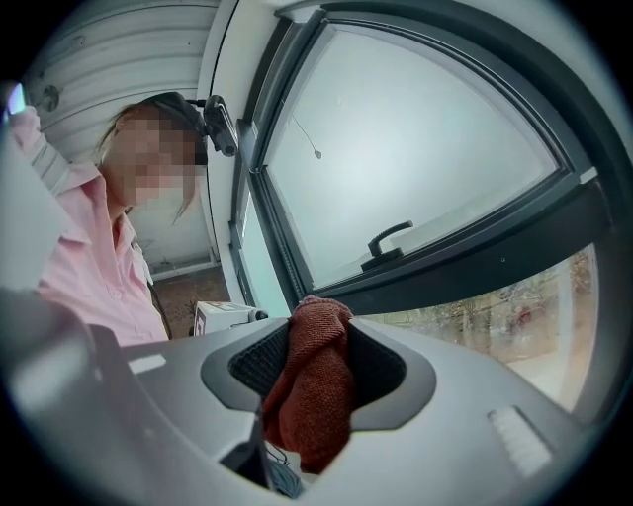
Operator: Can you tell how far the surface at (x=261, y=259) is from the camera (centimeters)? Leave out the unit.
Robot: 137.8
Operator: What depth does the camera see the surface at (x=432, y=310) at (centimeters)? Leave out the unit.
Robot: 41.7
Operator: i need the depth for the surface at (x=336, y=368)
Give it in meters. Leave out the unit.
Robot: 0.086
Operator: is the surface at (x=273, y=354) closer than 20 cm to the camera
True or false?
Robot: True.
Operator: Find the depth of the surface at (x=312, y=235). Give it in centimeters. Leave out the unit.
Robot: 60.5
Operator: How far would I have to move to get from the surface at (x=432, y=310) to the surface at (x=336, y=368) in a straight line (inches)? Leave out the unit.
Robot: 20.8
